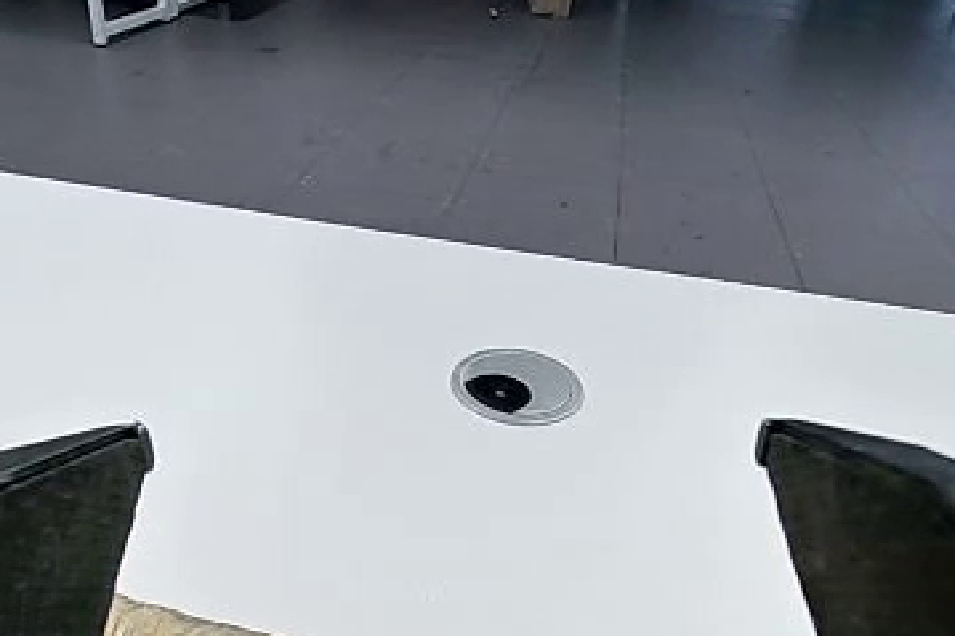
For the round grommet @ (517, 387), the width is 2.3 in.
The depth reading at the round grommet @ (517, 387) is 14.2 in.
